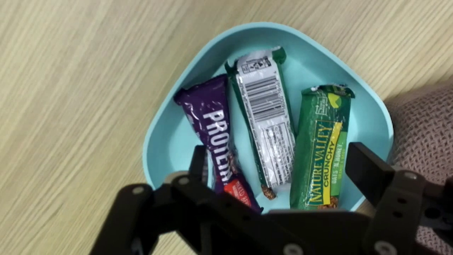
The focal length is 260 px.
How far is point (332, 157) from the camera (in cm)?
20.4
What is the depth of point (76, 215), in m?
0.265
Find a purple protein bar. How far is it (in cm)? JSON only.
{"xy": [208, 106], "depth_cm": 20.3}
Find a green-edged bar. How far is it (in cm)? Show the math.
Location: (265, 102)
Edges: (252, 51), (291, 178)
Size in pixels = √((291 - 252)² + (178 - 51)²) = 133 px
True size ≈ 11.0 cm
Distance = focal length · true size / size in pixels = 260 · 11.0 / 133 = 21.5 cm
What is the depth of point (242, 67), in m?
0.201
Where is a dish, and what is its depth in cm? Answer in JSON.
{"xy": [265, 26], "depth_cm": 18.8}
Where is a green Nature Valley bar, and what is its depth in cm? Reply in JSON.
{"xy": [316, 152], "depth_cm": 19.8}
